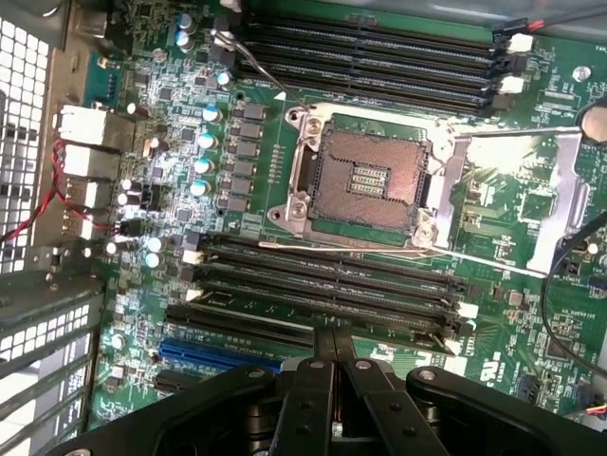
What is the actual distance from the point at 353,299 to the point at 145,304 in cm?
12.4

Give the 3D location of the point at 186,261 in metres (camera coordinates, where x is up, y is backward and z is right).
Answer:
(-0.016, -0.200, -0.062)

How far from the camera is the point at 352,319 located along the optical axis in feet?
0.683

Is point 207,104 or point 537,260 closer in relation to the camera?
point 537,260

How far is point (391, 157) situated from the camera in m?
0.204

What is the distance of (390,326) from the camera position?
206 millimetres

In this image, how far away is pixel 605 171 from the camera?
0.196m

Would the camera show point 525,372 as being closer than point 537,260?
No

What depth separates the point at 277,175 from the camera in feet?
0.692

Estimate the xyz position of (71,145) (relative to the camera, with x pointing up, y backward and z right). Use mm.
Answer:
(45, -192, -120)

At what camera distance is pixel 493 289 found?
0.206 meters

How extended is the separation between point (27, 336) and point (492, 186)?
0.243 metres

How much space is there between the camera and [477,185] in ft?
0.662

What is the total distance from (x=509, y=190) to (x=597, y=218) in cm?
4.1

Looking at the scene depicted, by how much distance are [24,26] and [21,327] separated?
5.24 inches

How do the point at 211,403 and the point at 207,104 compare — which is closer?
the point at 211,403

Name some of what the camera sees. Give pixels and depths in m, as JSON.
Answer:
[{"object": "empty processor socket", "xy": [365, 180], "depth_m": 0.206}, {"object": "motherboard", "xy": [237, 152], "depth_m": 0.206}]

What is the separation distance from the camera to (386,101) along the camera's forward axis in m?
0.204
